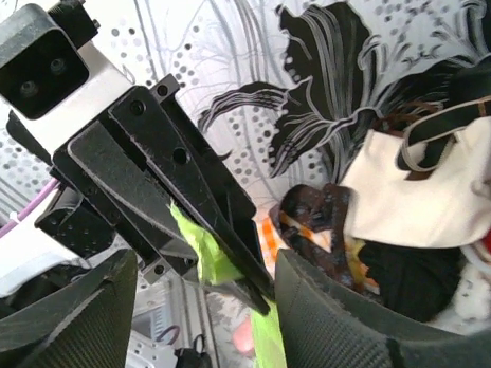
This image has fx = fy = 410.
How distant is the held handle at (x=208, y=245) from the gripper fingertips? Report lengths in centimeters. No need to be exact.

approx 3 centimeters

